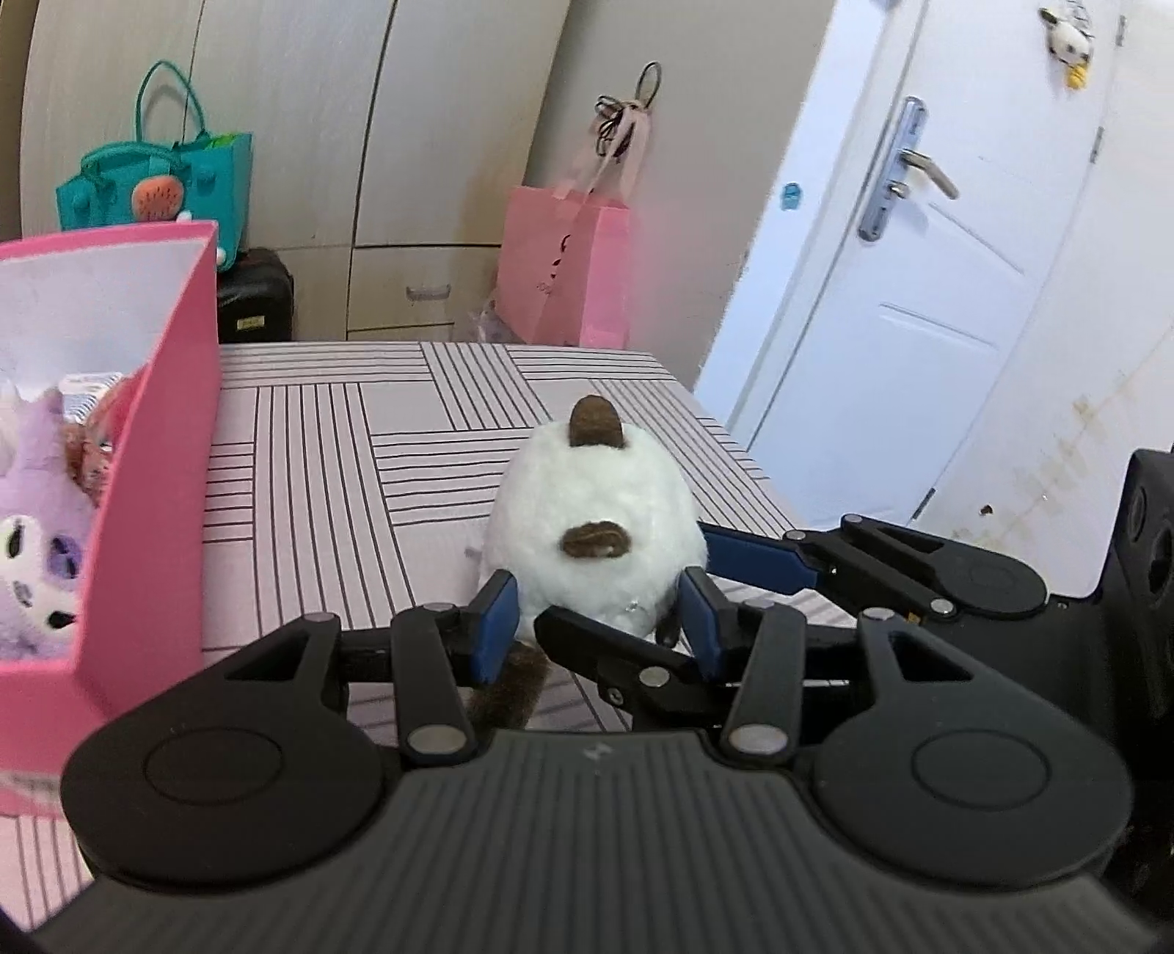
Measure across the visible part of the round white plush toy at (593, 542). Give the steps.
Physical size ≈ 6.7 cm
Opposite edges: (506, 474), (672, 604)
Size in pixels = √((672 − 506)² + (604 − 474)²) = 211 px
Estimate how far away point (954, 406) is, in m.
1.05
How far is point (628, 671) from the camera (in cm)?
12.3
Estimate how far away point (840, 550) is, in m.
0.17
